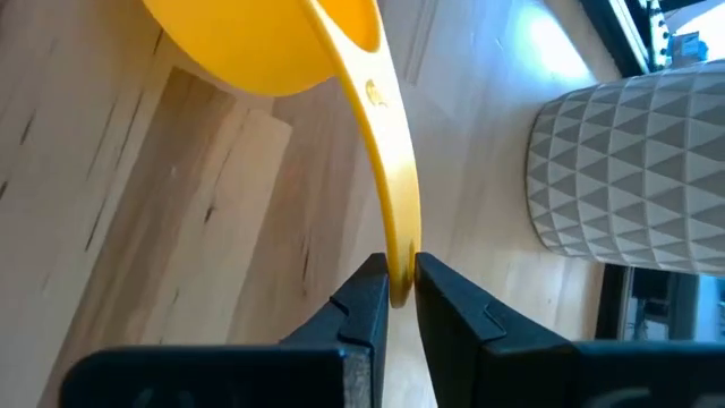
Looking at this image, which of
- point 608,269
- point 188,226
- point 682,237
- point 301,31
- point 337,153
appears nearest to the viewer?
point 301,31

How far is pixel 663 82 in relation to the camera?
21.7 cm

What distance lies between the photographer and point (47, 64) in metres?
0.094

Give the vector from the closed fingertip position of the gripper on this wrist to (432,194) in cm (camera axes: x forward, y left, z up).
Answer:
(8.6, -2.3, 2.4)

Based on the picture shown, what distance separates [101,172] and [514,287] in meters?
0.242

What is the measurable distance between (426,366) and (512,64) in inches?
7.92

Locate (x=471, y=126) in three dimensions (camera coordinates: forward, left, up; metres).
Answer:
(0.218, -0.061, 0.046)

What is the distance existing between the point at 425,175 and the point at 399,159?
99 millimetres

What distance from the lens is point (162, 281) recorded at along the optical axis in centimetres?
11.2

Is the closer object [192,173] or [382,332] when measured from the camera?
[382,332]

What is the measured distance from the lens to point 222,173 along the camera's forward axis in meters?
0.124

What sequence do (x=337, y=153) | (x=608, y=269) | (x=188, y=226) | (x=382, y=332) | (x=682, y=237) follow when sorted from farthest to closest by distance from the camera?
(x=608, y=269)
(x=682, y=237)
(x=337, y=153)
(x=188, y=226)
(x=382, y=332)

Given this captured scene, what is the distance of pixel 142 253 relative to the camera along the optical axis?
109 mm

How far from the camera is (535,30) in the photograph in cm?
26.9

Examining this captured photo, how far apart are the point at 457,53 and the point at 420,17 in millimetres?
33

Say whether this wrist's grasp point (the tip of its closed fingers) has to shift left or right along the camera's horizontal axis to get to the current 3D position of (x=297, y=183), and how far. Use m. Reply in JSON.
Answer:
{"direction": "left", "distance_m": 0.038}

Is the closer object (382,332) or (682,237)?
(382,332)

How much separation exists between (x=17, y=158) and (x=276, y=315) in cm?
8.9

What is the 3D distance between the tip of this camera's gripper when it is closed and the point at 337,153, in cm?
6.5

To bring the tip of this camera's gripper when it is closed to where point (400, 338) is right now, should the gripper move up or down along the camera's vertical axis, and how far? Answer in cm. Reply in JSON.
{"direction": "down", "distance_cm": 4.8}

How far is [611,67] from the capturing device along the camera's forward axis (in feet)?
1.244

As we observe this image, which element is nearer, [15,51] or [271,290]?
[15,51]

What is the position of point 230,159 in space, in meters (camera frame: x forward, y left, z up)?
(0.125, 0.048, 0.015)

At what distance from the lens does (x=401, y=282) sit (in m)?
0.095

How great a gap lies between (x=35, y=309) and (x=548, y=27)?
1.108ft

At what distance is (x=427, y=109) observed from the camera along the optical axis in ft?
0.629

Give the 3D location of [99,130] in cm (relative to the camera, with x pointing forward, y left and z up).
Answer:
(10.1, 7.6, 2.0)
